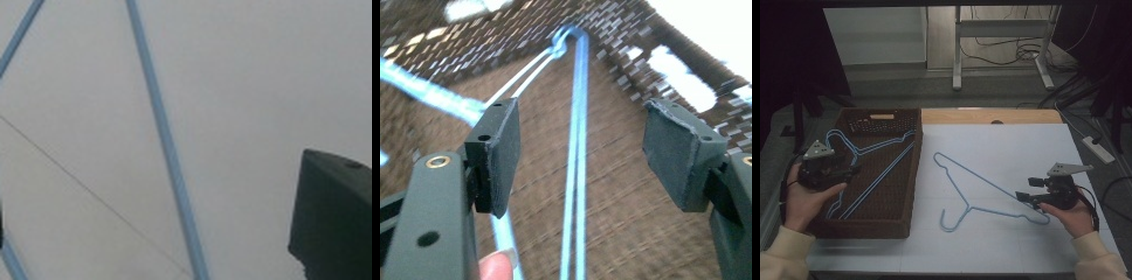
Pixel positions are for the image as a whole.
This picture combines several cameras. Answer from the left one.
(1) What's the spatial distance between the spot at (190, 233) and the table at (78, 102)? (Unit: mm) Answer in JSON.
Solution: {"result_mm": 94}
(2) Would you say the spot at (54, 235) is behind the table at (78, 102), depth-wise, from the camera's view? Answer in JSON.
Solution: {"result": false}
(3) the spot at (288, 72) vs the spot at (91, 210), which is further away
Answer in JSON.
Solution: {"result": "spot at (288, 72)"}
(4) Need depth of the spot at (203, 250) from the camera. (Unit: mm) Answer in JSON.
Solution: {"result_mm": 182}
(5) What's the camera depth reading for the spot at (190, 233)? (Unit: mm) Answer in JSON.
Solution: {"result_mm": 184}
